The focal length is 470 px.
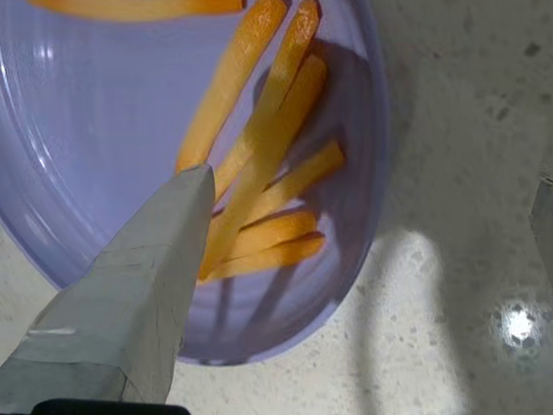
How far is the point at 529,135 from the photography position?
126 mm

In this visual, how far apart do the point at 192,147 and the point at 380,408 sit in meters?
0.13

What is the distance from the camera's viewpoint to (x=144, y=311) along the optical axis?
8.2 cm

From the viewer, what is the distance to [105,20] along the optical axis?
17.8cm

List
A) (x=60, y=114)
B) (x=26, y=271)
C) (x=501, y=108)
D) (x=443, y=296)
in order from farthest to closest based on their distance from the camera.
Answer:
(x=26, y=271) → (x=60, y=114) → (x=443, y=296) → (x=501, y=108)

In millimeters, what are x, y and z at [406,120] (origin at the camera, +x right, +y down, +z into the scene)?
(40, -27, 142)

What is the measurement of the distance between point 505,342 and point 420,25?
106mm

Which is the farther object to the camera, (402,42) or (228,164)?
(228,164)

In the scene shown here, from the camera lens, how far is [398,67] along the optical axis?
137 mm

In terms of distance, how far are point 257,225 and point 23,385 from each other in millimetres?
109

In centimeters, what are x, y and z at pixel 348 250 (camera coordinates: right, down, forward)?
(2.3, 1.4, 15.2)

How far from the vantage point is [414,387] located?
0.18 m

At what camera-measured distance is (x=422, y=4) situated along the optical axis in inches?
5.04

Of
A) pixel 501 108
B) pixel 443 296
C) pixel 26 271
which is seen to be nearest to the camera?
pixel 501 108

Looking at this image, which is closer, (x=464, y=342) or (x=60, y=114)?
(x=464, y=342)

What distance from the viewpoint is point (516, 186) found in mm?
132

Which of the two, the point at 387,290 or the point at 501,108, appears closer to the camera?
the point at 501,108

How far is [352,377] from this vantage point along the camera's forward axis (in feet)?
0.62

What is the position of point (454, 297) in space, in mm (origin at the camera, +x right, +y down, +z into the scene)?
(61, 31, 155)

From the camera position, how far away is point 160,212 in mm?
107

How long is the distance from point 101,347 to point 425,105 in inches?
4.25

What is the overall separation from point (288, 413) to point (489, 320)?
0.11 meters

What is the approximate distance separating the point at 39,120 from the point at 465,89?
0.17 metres
